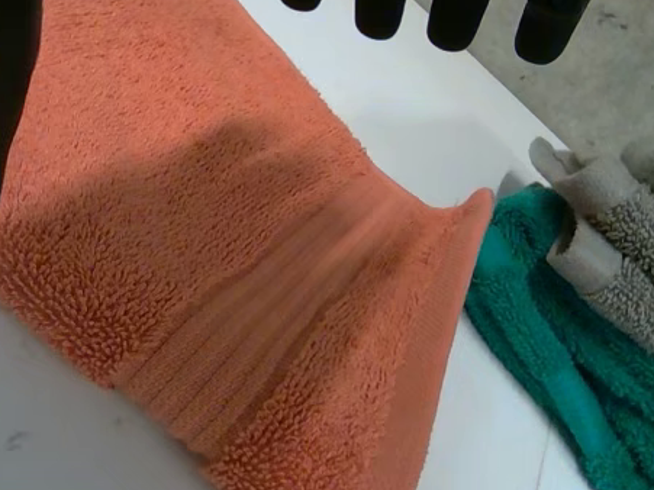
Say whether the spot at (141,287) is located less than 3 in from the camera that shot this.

no

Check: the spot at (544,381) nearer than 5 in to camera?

no

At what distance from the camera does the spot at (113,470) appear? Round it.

5 in

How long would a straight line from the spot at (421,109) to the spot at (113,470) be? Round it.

13 in

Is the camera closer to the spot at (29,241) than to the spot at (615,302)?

yes

